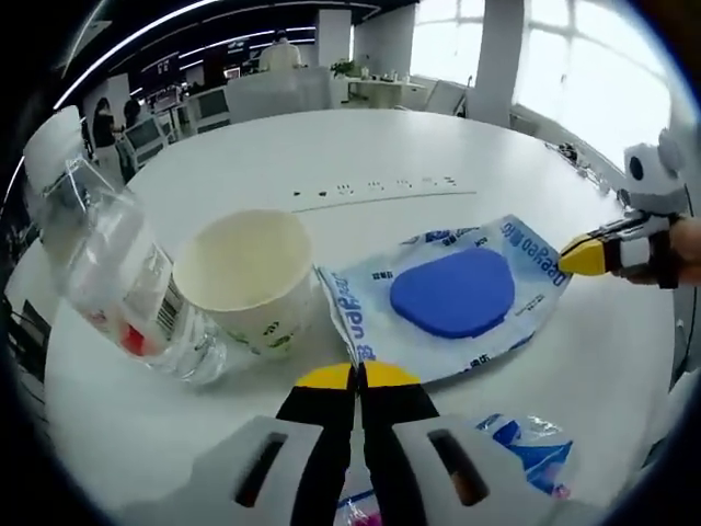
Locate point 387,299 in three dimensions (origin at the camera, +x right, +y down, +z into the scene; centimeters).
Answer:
(2.2, 2.9, 16.6)

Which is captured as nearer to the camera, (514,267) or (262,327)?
(262,327)

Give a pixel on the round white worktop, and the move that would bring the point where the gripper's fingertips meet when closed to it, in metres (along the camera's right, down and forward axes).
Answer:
(329, 164), offset (-0.043, -0.202, 0.220)

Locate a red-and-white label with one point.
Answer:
(115,285)

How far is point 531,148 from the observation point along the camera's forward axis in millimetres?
663

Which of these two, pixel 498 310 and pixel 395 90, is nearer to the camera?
pixel 498 310

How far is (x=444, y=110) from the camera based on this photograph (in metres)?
1.359

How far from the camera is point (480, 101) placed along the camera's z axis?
98.2 centimetres

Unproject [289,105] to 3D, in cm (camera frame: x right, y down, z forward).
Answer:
(-28.1, -63.9, 77.2)

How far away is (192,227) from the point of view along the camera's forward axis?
9.24 inches

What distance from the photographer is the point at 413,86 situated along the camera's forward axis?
236.2cm

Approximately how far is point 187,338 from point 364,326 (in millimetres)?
106

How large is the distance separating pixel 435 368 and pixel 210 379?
0.501 feet

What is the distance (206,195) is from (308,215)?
182 millimetres

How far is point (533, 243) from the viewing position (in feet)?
0.556

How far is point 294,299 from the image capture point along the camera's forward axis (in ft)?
0.325

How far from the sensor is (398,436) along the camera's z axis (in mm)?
52

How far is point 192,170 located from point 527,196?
2.156 ft

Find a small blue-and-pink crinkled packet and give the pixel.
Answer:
(533, 447)

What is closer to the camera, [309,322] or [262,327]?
[262,327]
